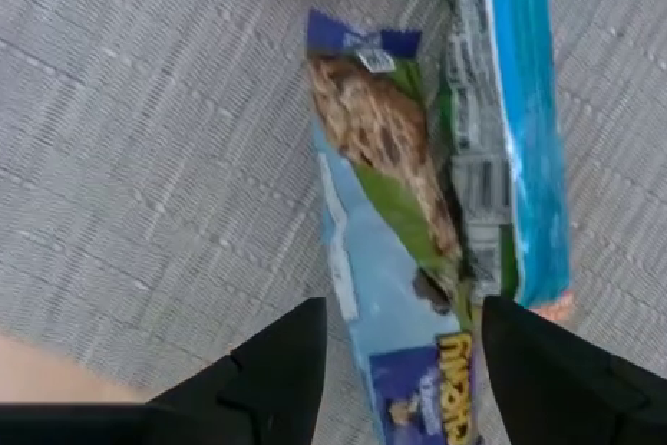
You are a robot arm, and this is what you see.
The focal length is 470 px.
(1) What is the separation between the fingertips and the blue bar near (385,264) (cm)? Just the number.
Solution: 2.1
